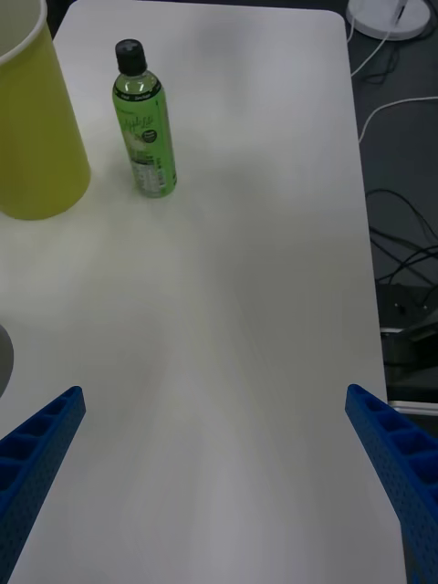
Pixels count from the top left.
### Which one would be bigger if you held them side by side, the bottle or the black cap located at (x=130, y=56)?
the bottle

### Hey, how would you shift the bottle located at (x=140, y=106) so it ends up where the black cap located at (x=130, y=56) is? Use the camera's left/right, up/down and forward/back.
left 0.5 cm, then up 3.6 cm, then back 3.2 cm

